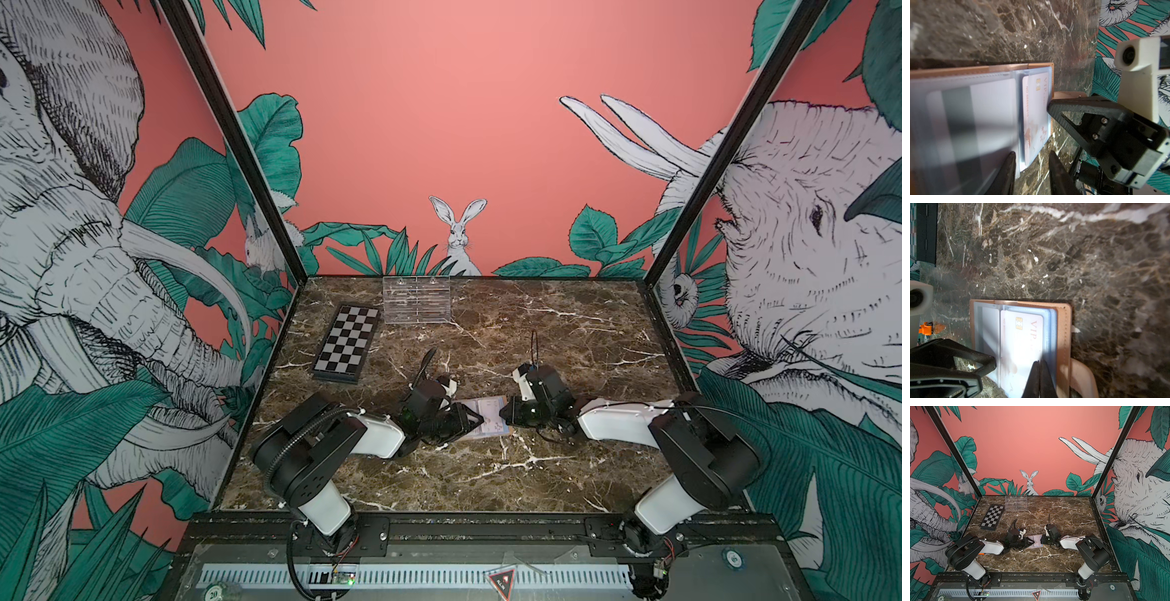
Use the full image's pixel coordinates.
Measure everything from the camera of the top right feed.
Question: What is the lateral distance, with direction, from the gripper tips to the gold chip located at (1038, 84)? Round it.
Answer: 1 cm to the right.

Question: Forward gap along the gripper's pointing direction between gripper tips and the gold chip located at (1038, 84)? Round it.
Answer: 5 cm.

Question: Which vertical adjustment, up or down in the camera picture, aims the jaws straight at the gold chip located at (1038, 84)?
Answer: Up.

